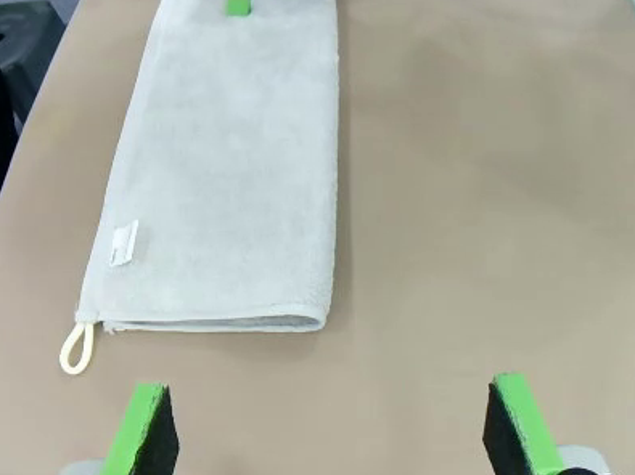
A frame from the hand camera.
Question: Which one is farther, camera-wise: pixel (x=163, y=265) or pixel (x=378, y=422)? Answer in JSON.
Answer: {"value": "pixel (x=163, y=265)"}

Question: Please give distance of pixel (x=357, y=133) from pixel (x=155, y=246). I need it in cm. No need to be exact. Answer in JSON.
Answer: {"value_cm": 18}

Question: If you stretched a string from pixel (x=156, y=339) straight to pixel (x=378, y=422), how long would it be in cm? No need to be exact. Answer in JSON.
Answer: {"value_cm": 16}

